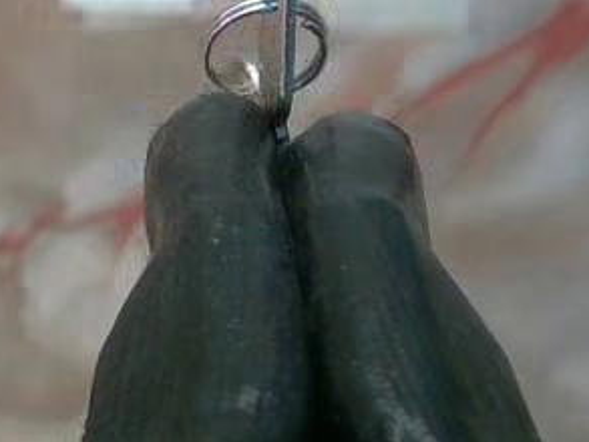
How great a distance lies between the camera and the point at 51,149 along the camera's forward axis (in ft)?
0.770

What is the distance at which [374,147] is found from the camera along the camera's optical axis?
9.0 centimetres

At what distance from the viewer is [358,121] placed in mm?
96

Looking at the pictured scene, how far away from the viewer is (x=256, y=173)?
0.280 ft

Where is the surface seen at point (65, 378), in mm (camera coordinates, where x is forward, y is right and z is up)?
(287, -81, -55)

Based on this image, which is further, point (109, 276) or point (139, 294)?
point (109, 276)

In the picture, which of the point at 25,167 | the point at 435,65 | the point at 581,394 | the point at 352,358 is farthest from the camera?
the point at 581,394

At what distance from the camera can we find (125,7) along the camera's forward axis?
0.208 m

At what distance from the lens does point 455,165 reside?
8.97 inches

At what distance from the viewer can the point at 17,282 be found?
0.867 ft

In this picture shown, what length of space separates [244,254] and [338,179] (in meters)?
0.019

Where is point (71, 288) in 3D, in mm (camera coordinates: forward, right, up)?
(264, -73, -22)

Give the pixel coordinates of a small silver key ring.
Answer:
(268,41)

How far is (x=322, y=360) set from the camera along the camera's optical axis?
0.214ft

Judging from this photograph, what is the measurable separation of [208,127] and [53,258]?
17.8 centimetres

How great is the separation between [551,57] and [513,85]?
12mm

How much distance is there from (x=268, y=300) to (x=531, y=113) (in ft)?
0.551

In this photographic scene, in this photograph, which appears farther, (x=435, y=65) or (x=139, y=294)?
(x=435, y=65)
